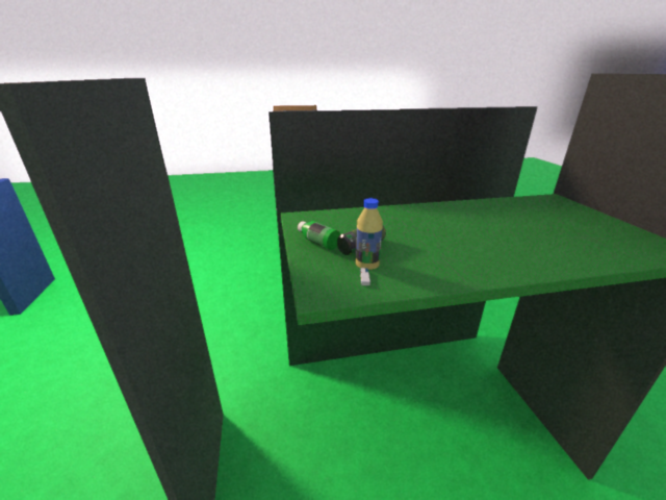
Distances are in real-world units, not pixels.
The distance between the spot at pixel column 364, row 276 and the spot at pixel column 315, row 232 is 19.9 cm.
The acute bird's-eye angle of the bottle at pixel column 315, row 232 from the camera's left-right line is 43 degrees.
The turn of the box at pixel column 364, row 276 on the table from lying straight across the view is 89 degrees.
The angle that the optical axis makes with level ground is 28 degrees.
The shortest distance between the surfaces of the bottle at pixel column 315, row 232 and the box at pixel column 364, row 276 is 12.0 cm.
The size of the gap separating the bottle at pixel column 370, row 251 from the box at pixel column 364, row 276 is 1.1 cm.
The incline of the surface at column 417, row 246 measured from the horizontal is 0 degrees.
